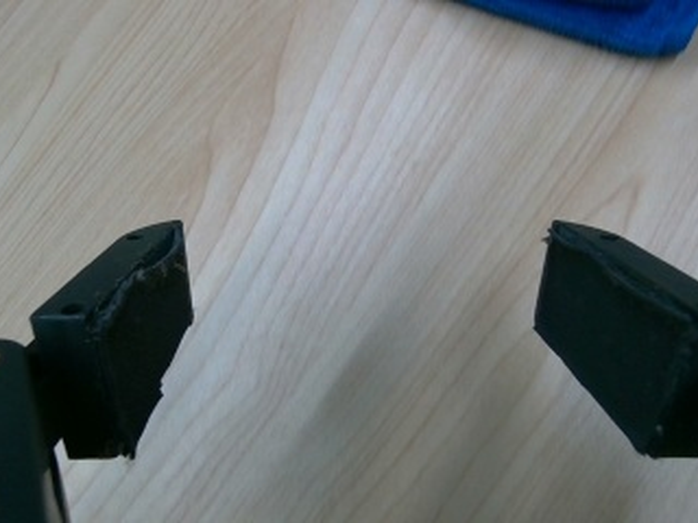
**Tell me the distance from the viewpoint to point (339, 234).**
15.0 centimetres

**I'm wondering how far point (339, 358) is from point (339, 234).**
3.9 centimetres

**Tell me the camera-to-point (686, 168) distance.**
13.3 centimetres

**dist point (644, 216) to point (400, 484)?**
9.7 centimetres

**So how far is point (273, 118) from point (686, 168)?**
12.9 centimetres

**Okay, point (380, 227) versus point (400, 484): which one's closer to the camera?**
Point (400, 484)

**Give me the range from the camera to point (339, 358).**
13.6 centimetres

